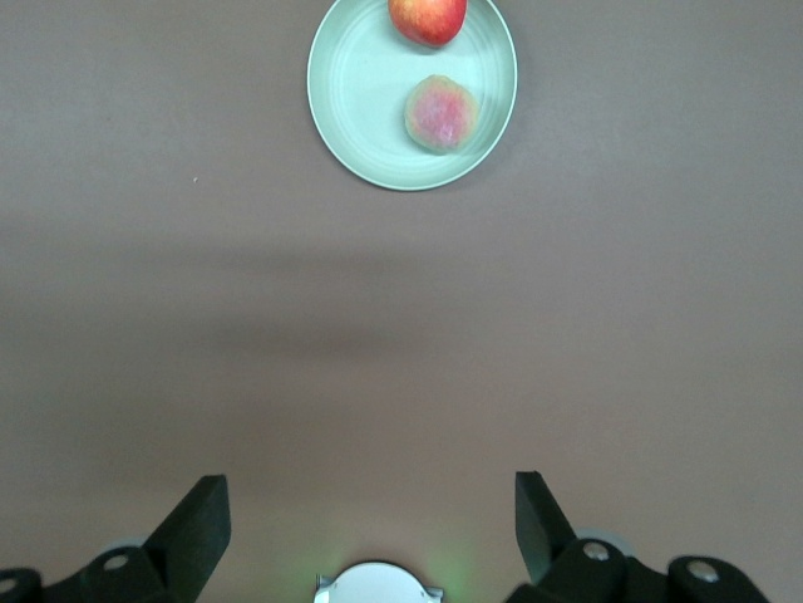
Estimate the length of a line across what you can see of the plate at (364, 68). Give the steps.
Actual size ≈ 22.4 cm
Edges: (308, 95), (515, 95)
Apparent size = 515 - 308 = 207 px
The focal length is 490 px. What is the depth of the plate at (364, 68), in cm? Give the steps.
Distance from the camera = focal length · actual size / apparent size = 490 · 22.4 / 207 = 53.0 cm
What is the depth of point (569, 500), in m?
0.648
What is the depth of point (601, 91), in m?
0.527
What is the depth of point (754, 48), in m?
0.507
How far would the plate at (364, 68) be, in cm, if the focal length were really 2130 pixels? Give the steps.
Distance from the camera = focal length · actual size / apparent size = 2130 · 22.4 / 207 = 230.5 cm
